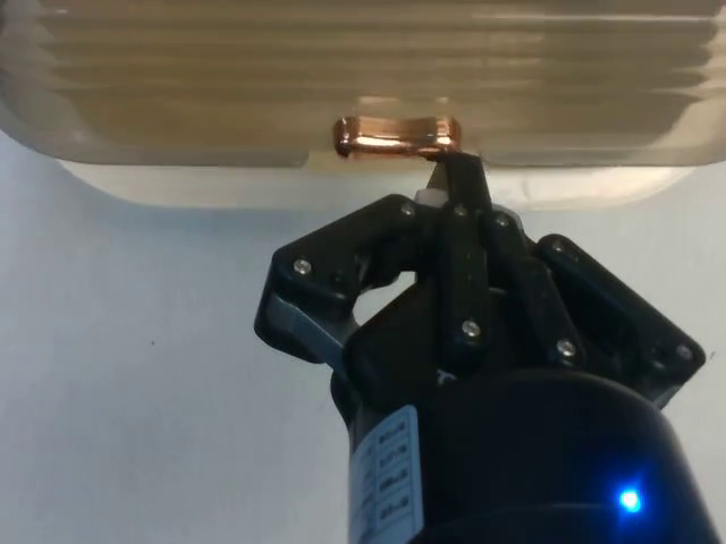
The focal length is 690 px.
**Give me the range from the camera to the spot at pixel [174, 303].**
510 millimetres from the camera.

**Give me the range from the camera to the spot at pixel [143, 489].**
567 millimetres from the camera.

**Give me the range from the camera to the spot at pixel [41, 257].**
494 millimetres from the camera.

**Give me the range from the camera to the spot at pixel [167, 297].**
508 millimetres from the camera.

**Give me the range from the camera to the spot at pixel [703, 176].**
479 millimetres from the camera.

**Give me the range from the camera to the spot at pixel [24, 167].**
471 millimetres from the camera.

